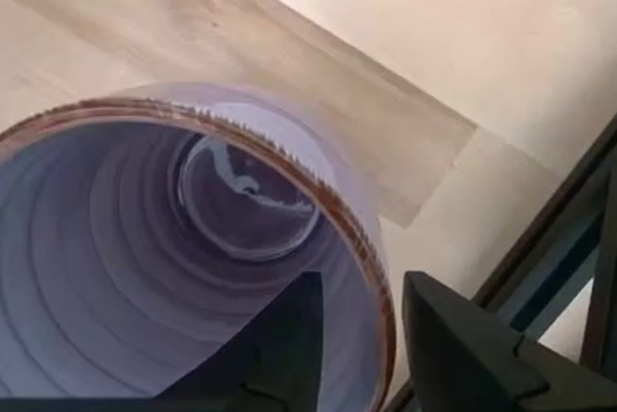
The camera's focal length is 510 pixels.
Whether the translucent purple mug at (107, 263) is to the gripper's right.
nope
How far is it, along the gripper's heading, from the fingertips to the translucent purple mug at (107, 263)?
28mm
